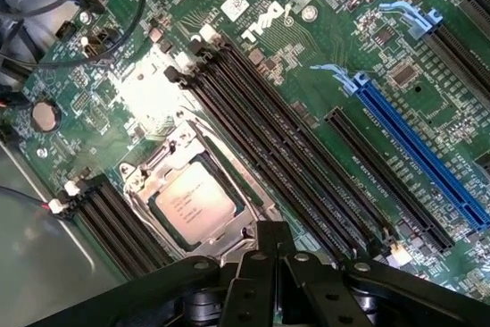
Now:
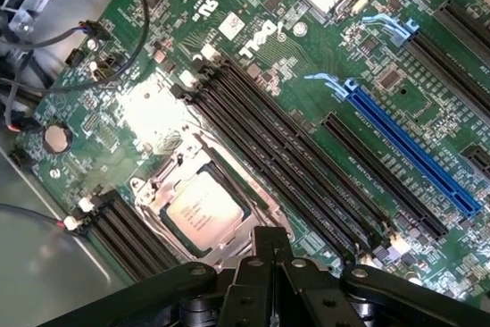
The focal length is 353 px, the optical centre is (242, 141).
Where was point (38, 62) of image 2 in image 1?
[30, 34]
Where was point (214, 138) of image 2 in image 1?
[209, 127]
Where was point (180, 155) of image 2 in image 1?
[173, 143]
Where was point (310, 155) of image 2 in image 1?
[310, 152]
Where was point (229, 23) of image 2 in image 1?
[233, 3]
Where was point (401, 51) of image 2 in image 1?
[419, 44]
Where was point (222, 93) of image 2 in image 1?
[221, 79]
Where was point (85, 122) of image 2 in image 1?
[75, 101]
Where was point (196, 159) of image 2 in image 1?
[189, 148]
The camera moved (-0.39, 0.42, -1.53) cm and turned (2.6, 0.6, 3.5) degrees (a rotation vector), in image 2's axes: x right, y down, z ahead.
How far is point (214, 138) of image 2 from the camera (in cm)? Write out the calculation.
In image 1: (209, 127)
Lens distortion: small
Corrected for the turn = (209, 127) rotated by (-2.6, -0.6, -3.5) degrees = (205, 145)
Shift in x = 205 - 214 = -9 px, too small to triangulate
Depth: about 22.3 cm
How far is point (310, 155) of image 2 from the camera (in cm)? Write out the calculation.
In image 1: (310, 152)
Lens distortion: small
Corrected for the turn = (310, 152) rotated by (-2.6, -0.6, -3.5) degrees = (307, 164)
Shift in y = 164 - 155 = 9 px, too small to triangulate
Depth: about 20.7 cm
